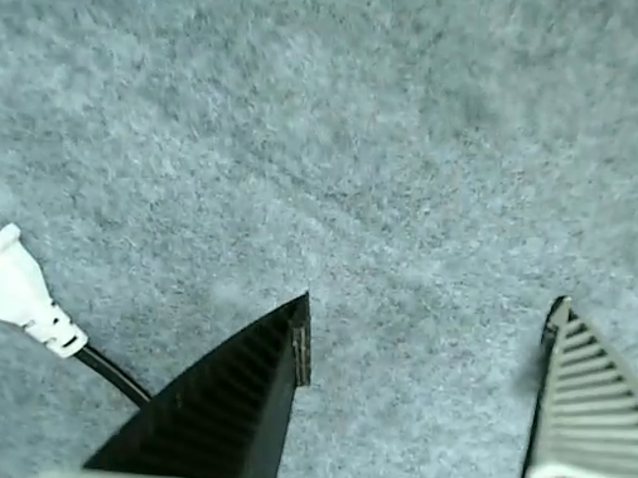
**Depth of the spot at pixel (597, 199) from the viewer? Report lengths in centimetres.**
14.4

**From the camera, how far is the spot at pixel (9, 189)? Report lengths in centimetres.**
15.2

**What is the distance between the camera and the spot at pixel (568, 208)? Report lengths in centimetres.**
14.5

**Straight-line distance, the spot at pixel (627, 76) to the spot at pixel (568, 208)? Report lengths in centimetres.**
3.4

